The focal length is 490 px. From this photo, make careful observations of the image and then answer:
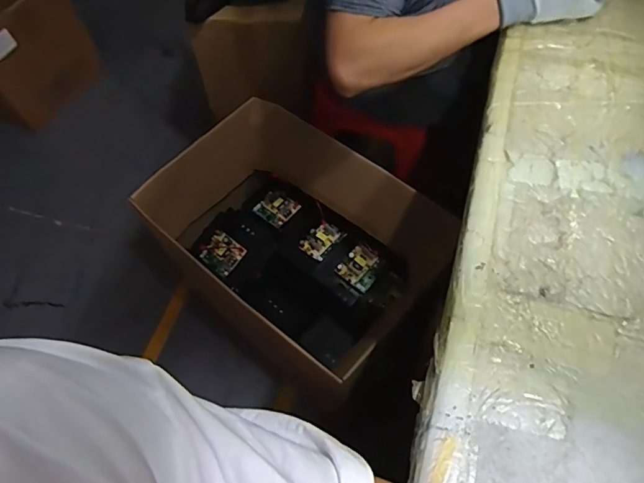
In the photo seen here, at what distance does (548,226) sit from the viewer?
0.524 m

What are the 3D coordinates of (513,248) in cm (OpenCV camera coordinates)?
(20.1, 0.7, 51.2)

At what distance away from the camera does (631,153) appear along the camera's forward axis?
0.563 metres

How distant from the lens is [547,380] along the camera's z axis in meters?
0.438

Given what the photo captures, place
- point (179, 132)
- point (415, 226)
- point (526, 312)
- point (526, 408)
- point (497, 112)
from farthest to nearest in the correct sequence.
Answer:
1. point (179, 132)
2. point (415, 226)
3. point (497, 112)
4. point (526, 312)
5. point (526, 408)

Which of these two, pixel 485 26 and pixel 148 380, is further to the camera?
pixel 485 26

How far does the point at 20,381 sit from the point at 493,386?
37.0 cm

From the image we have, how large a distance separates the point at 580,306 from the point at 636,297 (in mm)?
56

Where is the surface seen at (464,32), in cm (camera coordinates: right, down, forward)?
(19.5, -28.7, 67.2)

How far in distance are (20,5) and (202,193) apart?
984 millimetres

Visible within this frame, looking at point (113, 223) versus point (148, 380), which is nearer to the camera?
point (148, 380)

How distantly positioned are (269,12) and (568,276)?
882 mm

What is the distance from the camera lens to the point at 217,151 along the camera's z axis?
1.162m

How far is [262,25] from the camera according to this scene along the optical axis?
1.101 metres

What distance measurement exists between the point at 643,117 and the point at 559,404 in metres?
0.378

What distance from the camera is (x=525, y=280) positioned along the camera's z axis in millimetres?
493

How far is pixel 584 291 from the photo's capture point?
0.483 metres

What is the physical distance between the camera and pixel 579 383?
0.435 meters

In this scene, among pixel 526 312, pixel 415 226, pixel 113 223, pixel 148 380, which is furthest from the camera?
pixel 113 223

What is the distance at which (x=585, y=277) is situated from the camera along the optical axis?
491 mm

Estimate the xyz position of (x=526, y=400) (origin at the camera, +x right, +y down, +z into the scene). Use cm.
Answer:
(18.0, 14.0, 43.1)

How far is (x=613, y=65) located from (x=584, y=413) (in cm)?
46.7

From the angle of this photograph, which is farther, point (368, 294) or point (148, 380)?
point (368, 294)
